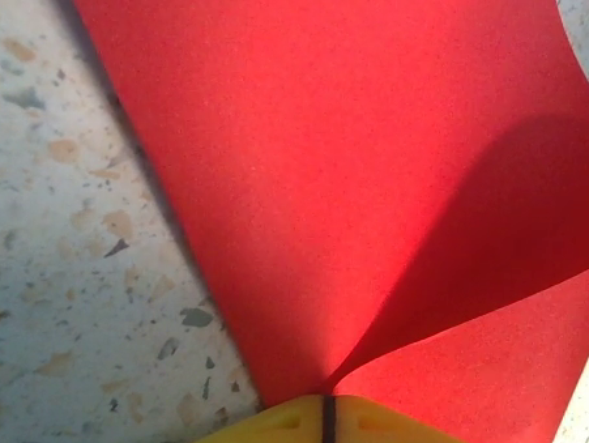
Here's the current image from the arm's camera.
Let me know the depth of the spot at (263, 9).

I'd estimate 0.073 metres.

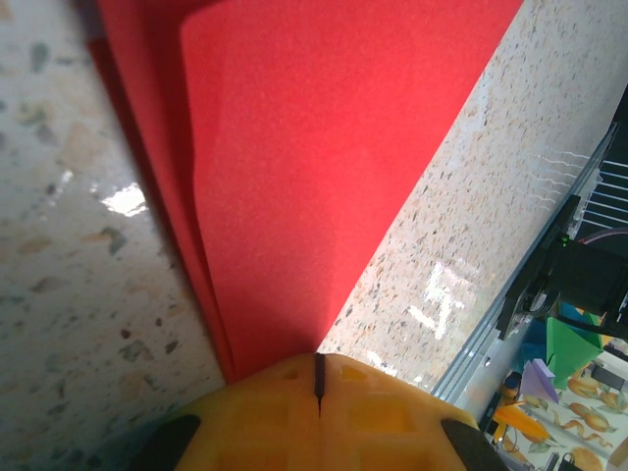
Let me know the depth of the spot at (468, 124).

I'd estimate 0.118 metres.

